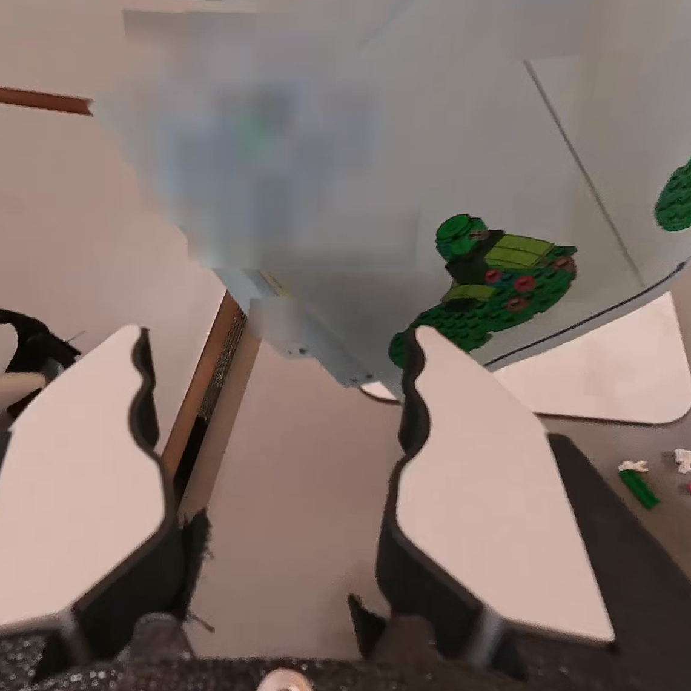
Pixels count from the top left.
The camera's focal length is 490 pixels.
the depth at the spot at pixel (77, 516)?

roughly 67 mm

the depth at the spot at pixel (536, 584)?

roughly 68 mm

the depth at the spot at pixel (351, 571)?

roughly 289 mm

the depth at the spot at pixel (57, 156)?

roughly 369 mm

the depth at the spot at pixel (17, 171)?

roughly 360 mm

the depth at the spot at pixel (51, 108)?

roughly 396 mm

